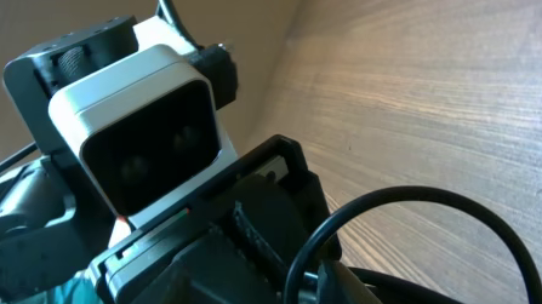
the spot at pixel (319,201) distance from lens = 19 centimetres
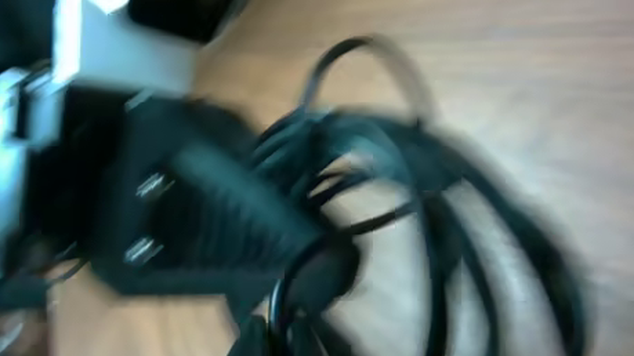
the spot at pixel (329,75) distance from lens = 50 centimetres
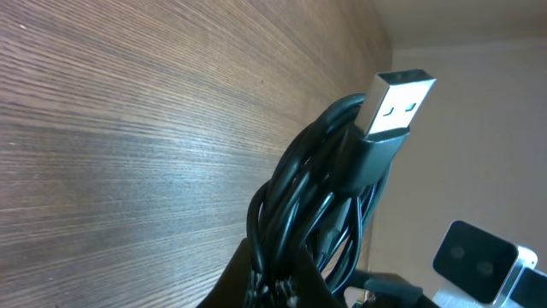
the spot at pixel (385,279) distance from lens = 17 centimetres
